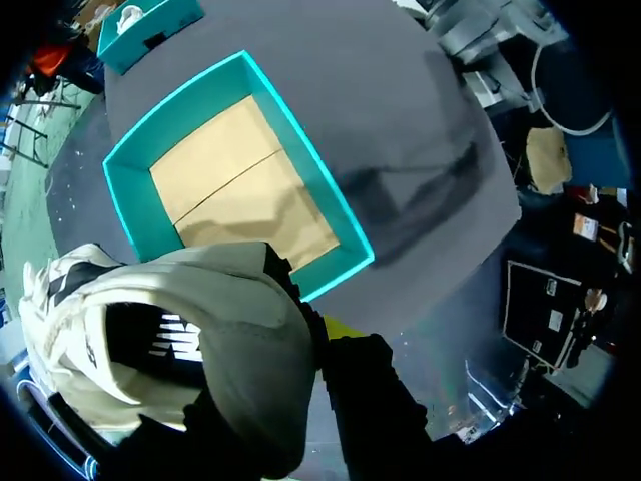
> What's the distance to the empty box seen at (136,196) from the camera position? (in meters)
0.274
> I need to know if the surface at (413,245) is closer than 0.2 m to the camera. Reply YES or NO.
NO.
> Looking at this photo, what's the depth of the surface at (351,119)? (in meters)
0.381
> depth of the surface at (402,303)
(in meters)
0.450
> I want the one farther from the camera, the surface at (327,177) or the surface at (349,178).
surface at (349,178)
